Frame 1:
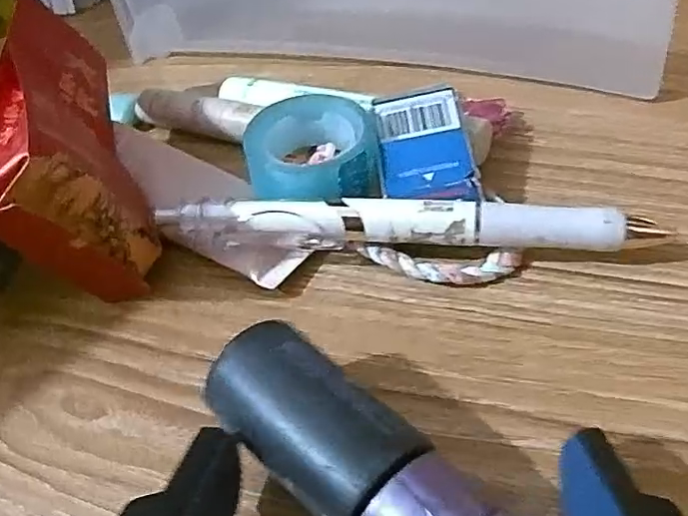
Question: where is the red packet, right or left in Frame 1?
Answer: left

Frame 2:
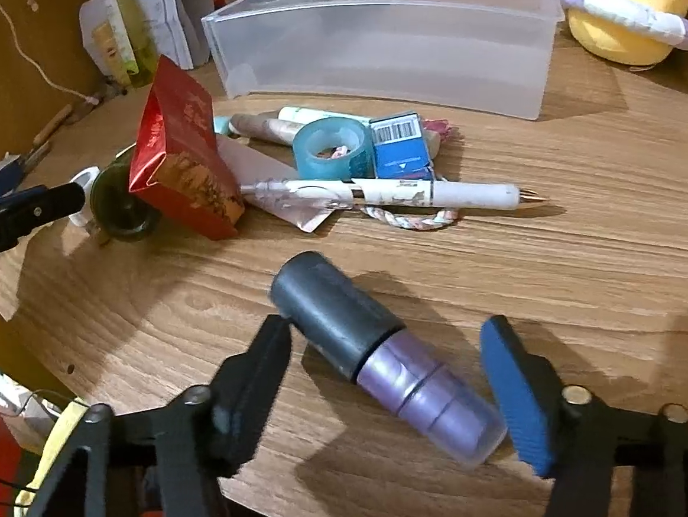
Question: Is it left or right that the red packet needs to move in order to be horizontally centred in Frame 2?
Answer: right

